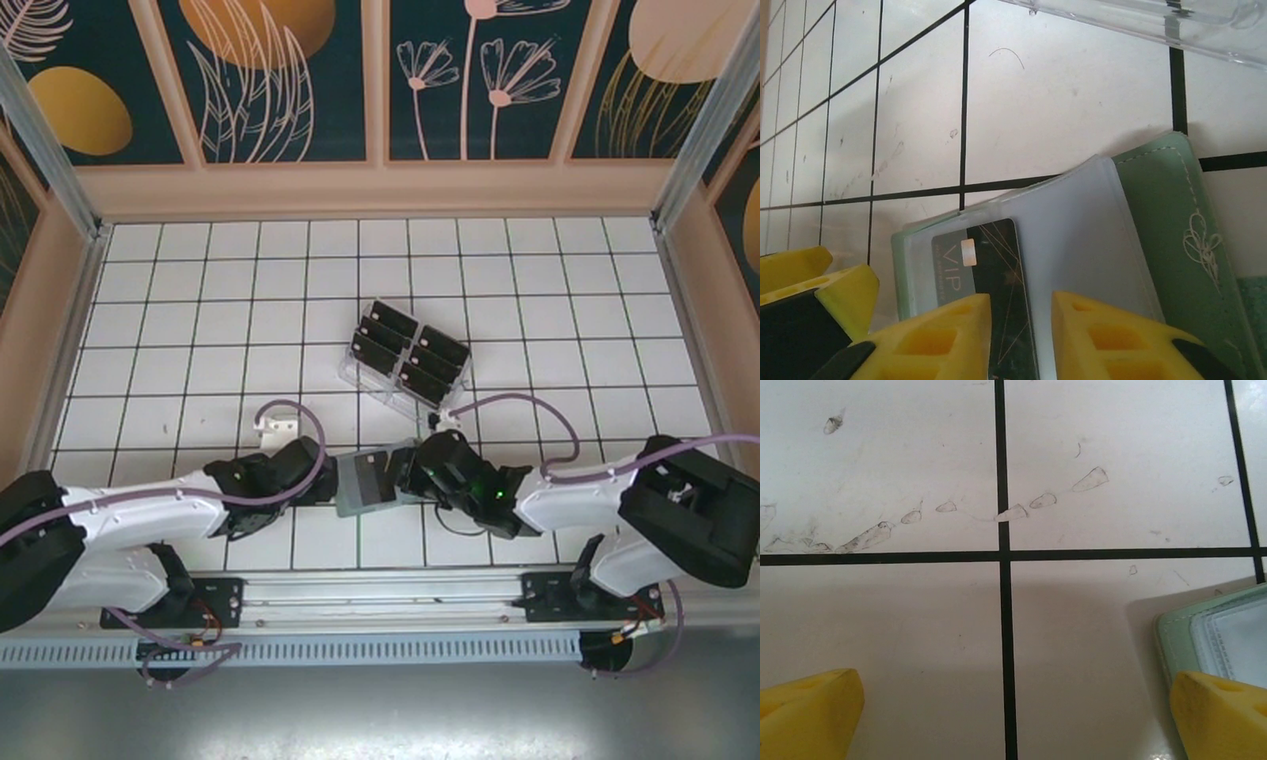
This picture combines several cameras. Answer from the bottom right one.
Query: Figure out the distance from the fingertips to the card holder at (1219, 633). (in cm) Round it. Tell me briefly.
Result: About 8 cm straight-line.
